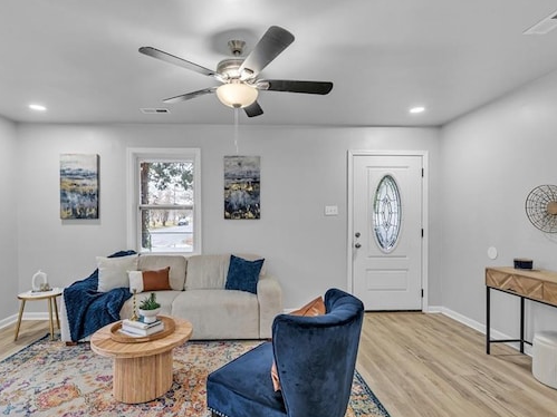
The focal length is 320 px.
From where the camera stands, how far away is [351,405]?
89.5 inches

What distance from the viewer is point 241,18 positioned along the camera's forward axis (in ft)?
6.48

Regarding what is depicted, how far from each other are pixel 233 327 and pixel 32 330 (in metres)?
2.38

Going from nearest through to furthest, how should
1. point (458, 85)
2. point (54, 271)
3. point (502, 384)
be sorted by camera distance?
point (502, 384), point (458, 85), point (54, 271)

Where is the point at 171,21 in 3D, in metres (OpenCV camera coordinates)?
(-0.67, -1.16, 1.99)

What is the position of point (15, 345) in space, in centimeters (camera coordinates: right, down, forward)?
(-273, 142, 308)

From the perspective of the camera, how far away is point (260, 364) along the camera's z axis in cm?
182

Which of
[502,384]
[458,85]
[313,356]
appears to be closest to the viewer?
[313,356]

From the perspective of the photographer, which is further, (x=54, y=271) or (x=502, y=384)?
(x=54, y=271)

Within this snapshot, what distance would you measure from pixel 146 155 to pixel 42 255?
6.18 feet

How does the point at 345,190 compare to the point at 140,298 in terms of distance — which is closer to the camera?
the point at 140,298

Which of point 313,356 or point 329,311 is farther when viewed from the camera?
point 329,311

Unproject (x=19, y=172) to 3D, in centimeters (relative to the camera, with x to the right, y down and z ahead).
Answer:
(-338, -47, 394)

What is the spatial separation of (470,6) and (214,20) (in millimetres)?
1503

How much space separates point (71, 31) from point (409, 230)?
4.25 meters

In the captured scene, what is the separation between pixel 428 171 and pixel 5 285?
565 centimetres

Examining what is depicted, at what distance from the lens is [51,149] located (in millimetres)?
4010

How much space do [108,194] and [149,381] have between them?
2.74 meters

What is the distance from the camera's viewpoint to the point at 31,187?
3.96 metres

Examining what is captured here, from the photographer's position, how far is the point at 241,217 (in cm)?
431

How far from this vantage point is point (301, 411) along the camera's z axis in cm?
143

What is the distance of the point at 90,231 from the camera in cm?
406

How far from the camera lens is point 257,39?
2232mm
